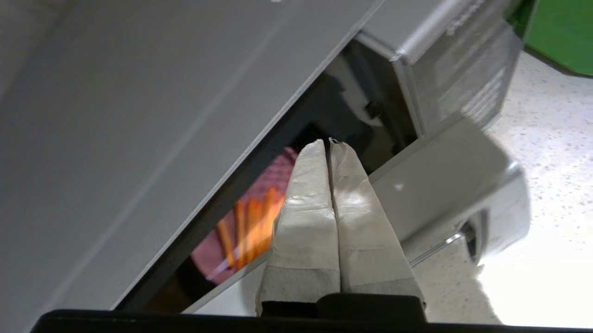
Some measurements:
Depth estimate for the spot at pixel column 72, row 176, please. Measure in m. 0.222 metres
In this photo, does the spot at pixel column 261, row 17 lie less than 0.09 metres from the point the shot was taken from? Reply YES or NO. NO
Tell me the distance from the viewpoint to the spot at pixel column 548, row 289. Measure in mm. 308 millimetres
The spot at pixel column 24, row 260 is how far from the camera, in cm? 22.8 centimetres
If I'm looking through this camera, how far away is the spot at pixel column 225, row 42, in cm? 17.8 centimetres
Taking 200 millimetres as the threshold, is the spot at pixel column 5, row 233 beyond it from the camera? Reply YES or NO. YES
